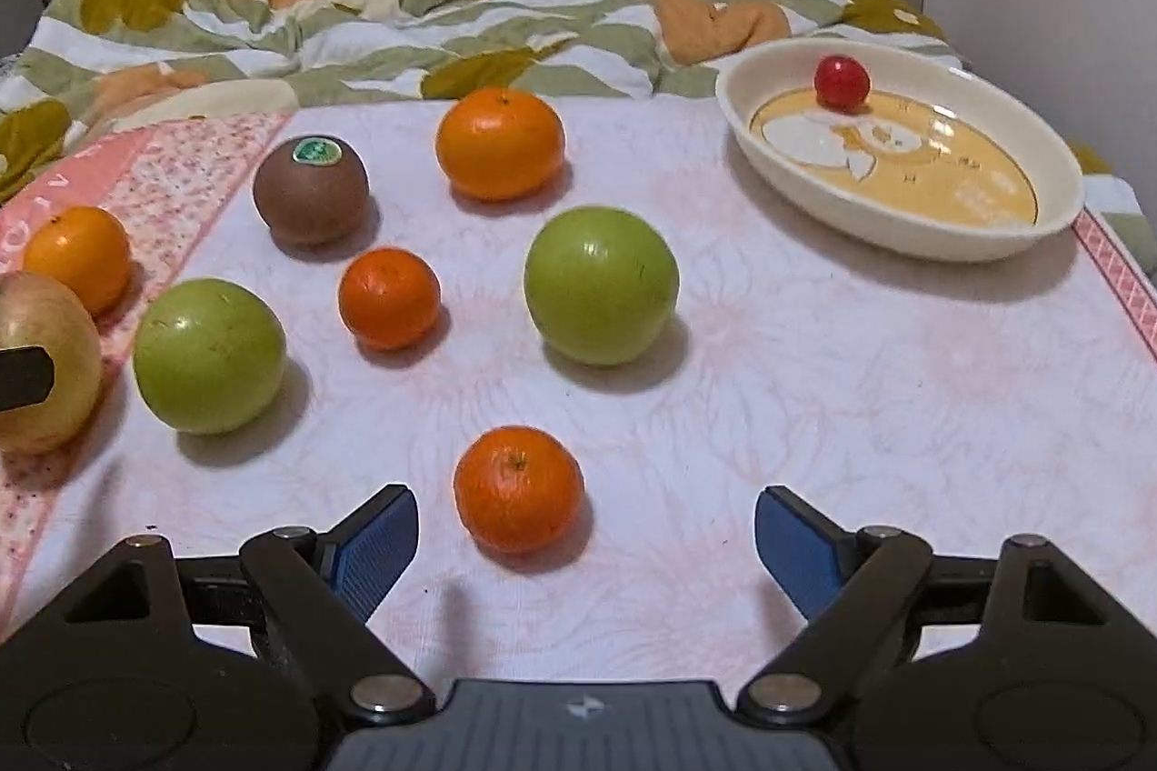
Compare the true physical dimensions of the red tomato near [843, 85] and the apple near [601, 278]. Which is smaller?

the red tomato

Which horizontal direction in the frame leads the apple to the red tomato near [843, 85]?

right

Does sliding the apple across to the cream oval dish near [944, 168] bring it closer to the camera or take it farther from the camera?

farther

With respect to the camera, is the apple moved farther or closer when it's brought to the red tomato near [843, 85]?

farther

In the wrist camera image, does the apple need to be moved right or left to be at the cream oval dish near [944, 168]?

right

